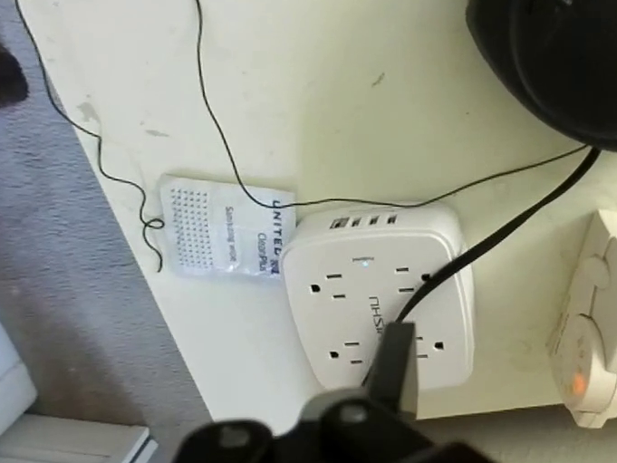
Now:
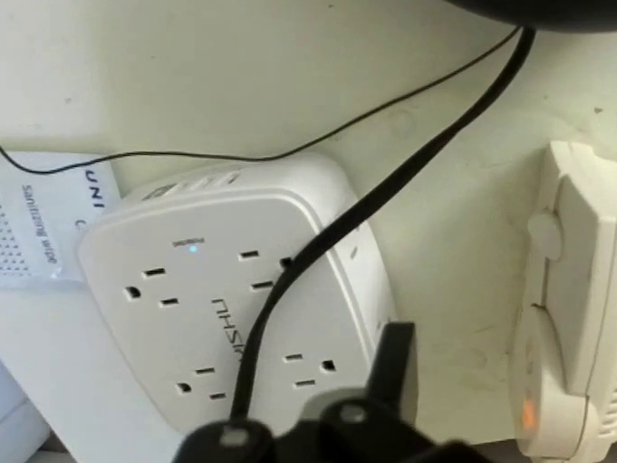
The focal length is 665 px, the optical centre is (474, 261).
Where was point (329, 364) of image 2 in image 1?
[439, 345]
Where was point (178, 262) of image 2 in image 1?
[352, 271]
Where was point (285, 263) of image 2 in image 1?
[425, 277]
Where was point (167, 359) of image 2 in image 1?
[327, 334]
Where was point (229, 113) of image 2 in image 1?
[385, 172]
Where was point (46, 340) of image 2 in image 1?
[210, 315]
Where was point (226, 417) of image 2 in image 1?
[358, 377]
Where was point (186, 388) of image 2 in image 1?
[335, 355]
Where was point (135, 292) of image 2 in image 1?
[316, 288]
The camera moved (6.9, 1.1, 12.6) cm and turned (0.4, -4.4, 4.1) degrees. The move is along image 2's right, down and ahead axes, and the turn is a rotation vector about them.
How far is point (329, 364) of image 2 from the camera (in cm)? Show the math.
Same point in image 1: (439, 345)
Lens distortion: small
Corrected for the turn = (439, 345) rotated by (-0.4, 4.4, -4.1) degrees = (496, 350)
Parallax in x = 496 - 329 = 167 px
Pixels from centre = 496 - 474 = 22 px
Depth = (focal length * move right - pixels from centre * move ahead) / parallax = (665 * 6.9 - 22 * 12.6) / 167 = (4588.5 - 277.2) / 167 = 4311.3 / 167 = 25.8 cm
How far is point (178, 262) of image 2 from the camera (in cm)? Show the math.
Same point in image 1: (352, 271)
Lens distortion: small
Corrected for the turn = (352, 271) rotated by (-0.4, 4.4, -4.1) degrees = (405, 282)
Parallax in x = 405 - 178 = 227 px
Pixels from centre = 405 - 474 = -69 px
Depth = (focal length * move right - pixels from centre * move ahead) / parallax = (665 * 6.9 - (-69) * 12.6) / 227 = (4588.5 - (-869.4)) / 227 = 5457.9 / 227 = 24.0 cm
